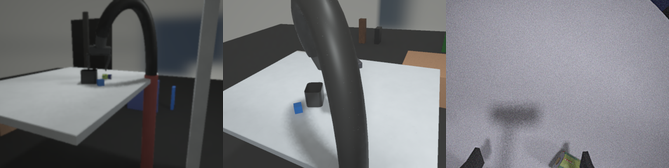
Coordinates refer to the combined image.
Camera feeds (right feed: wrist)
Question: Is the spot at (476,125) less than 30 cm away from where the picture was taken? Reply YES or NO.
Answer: YES

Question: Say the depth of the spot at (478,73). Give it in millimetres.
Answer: 189 mm

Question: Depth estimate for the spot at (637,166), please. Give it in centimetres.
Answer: 17.4 cm

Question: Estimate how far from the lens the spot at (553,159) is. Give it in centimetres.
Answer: 17.4 cm

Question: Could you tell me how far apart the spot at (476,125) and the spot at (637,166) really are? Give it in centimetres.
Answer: 27.4 cm

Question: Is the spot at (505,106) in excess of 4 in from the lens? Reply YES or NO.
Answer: YES

